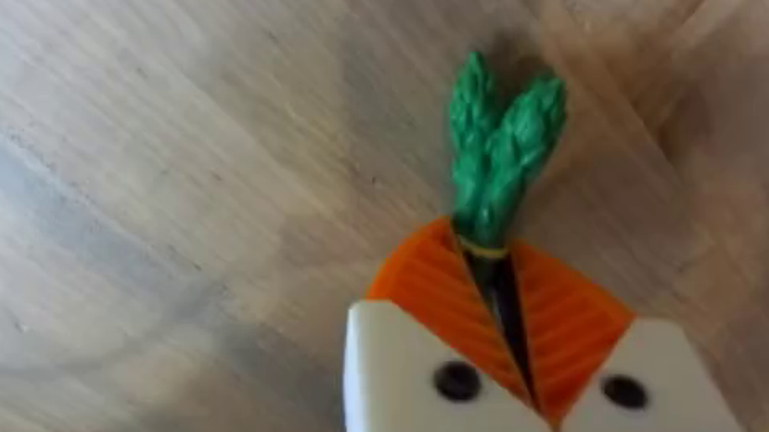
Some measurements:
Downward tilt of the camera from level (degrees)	67°
